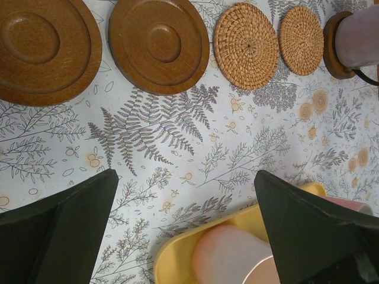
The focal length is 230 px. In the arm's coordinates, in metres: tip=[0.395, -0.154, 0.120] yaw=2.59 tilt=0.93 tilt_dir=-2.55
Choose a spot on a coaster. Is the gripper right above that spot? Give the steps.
Coaster: pixel (332, 48)
Where the gripper would land: (137, 158)
Offset right in the image ~ 0.312 m
Offset up in the image ~ 0.163 m
Image right, in the arm's axes = (cos(yaw), sin(yaw)) = (cos(2.59), sin(2.59)) = (-0.852, 0.524)
Image up, in the arm's axes = (-sin(yaw), cos(yaw)) = (-0.524, -0.852)
Move = offset right * image right + offset up * image up = 0.312 * (-0.852, 0.524) + 0.163 * (-0.524, -0.852) = (-0.351, 0.025) m
Goal = tip + move = (0.395, -0.154) + (-0.351, 0.025) = (0.044, -0.129) m
Length of the move = sqrt((-0.351)**2 + 0.025**2) = 0.352 m
Lined up (within 0.02 m)? 0.352 >= 0.02, so no
